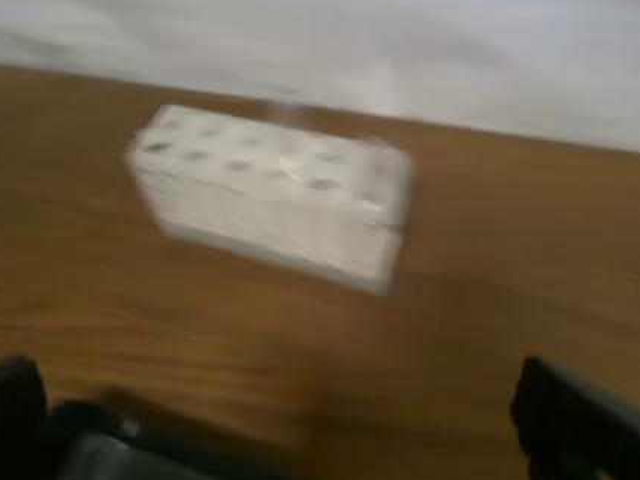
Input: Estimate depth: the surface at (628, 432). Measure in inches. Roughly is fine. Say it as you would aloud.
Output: Three inches.
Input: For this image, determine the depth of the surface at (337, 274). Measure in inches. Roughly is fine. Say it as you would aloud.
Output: Fourteen inches.
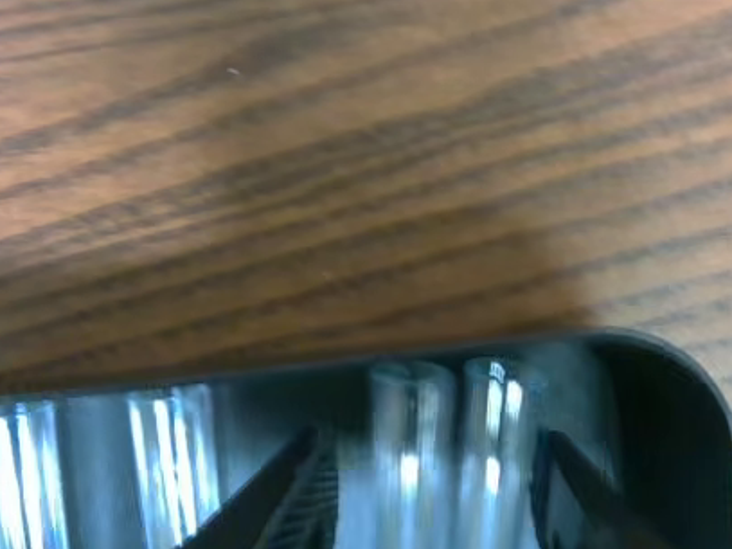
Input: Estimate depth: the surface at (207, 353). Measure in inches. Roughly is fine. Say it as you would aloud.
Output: Six inches.
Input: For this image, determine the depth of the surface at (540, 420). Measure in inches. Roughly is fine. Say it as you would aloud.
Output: Five inches.
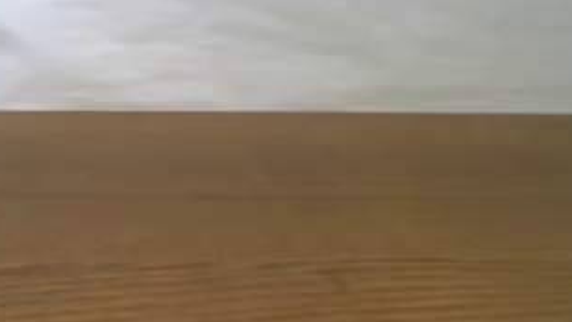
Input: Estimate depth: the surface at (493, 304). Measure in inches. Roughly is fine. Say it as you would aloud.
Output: Sixteen inches.
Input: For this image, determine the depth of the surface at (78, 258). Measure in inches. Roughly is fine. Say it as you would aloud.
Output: Fifteen inches.
